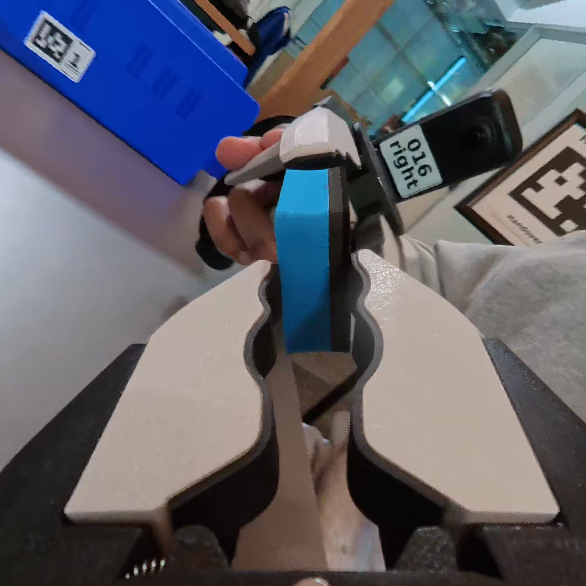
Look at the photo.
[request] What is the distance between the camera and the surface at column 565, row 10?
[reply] 335.1 centimeters
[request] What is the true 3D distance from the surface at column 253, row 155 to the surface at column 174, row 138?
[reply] 22.1 centimeters
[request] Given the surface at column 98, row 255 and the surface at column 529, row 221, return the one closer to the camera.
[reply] the surface at column 98, row 255
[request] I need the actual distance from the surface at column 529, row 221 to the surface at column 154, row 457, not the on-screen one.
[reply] 90.5 centimeters
